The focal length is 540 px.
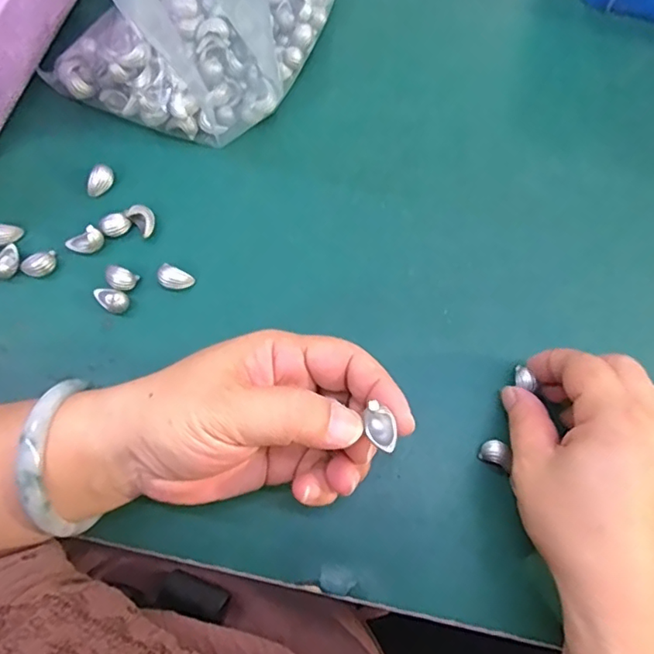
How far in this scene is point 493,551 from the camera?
27.9 cm

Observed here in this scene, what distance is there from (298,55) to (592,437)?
0.278m

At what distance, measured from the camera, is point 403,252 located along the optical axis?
1.067 feet

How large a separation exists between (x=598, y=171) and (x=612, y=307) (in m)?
0.088

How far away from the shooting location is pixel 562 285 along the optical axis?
1.054ft

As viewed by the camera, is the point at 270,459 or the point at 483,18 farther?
the point at 483,18

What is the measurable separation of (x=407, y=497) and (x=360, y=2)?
1.091ft

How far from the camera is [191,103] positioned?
326 millimetres

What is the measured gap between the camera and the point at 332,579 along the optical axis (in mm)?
274

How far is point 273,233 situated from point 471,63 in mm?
185

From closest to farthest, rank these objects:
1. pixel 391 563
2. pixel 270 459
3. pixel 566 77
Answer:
pixel 270 459 → pixel 391 563 → pixel 566 77

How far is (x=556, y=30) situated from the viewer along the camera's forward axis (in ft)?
1.242

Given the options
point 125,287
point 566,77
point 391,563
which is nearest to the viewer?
point 391,563

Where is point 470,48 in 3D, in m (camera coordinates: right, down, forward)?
(0.099, -0.192, 0.374)

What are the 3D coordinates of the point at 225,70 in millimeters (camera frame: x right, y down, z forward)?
(-61, -154, 326)

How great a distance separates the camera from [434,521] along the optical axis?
0.925ft

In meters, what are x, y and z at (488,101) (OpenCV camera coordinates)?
(0.107, -0.149, 0.360)

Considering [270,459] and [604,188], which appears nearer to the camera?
[270,459]

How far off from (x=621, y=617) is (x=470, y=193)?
0.234 metres

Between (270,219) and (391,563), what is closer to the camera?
(391,563)

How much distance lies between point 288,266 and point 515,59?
217mm

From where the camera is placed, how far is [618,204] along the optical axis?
0.334 m

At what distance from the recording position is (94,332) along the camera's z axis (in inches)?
11.96
